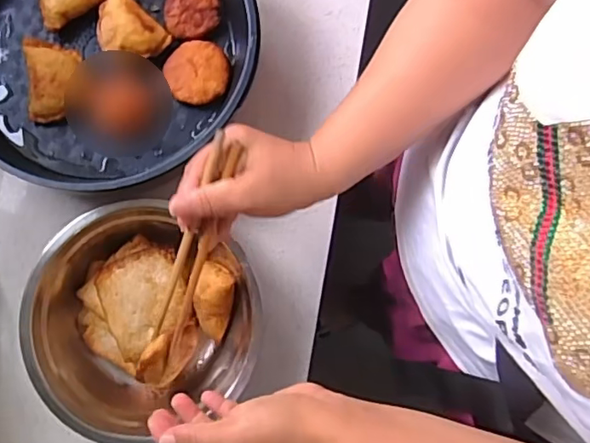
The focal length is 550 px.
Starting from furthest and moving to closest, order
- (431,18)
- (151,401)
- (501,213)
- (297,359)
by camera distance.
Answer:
(297,359) → (151,401) → (431,18) → (501,213)

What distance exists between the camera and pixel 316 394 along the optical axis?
0.403 meters

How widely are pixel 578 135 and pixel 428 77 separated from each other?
14.7 cm

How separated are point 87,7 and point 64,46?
1.88 inches

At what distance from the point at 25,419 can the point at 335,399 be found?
0.337m

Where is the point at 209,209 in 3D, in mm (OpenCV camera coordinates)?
(-64, -9, 400)

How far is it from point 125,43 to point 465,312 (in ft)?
1.272

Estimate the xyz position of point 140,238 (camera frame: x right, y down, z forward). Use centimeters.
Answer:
(-15.7, 1.7, 54.1)

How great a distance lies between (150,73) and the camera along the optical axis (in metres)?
0.519

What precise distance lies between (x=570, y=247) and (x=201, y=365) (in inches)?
14.90

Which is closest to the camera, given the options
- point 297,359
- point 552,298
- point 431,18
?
point 552,298

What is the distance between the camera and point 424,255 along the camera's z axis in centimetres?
46.0

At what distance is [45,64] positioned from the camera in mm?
495

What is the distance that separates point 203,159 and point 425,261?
0.195 m

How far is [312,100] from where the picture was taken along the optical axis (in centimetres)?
61.1

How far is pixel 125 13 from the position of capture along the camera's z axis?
0.512 m

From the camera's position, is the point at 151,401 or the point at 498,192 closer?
the point at 498,192

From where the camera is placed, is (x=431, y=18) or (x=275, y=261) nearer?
(x=431, y=18)

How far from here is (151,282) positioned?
52.2 cm

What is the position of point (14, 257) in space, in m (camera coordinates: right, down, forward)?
(-0.292, 0.038, 0.543)

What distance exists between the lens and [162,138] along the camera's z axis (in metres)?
0.538

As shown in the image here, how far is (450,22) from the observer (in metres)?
0.385

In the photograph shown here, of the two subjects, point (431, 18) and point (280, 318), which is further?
point (280, 318)
